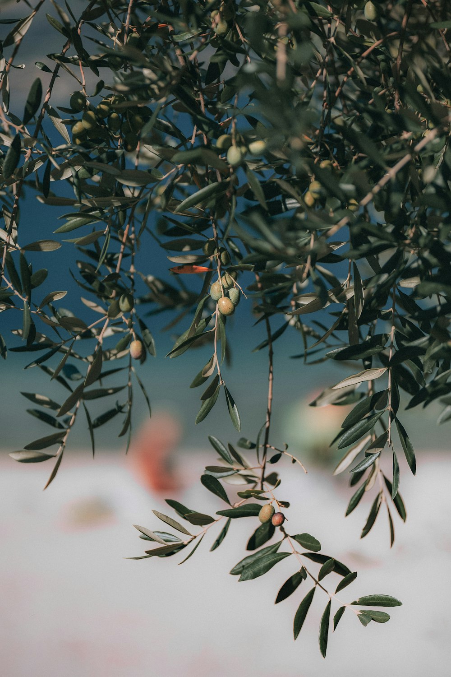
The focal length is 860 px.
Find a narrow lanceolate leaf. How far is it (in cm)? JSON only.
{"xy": [406, 446], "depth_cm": 75.0}
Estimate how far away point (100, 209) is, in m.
0.754
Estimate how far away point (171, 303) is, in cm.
88.5
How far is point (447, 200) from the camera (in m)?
0.606
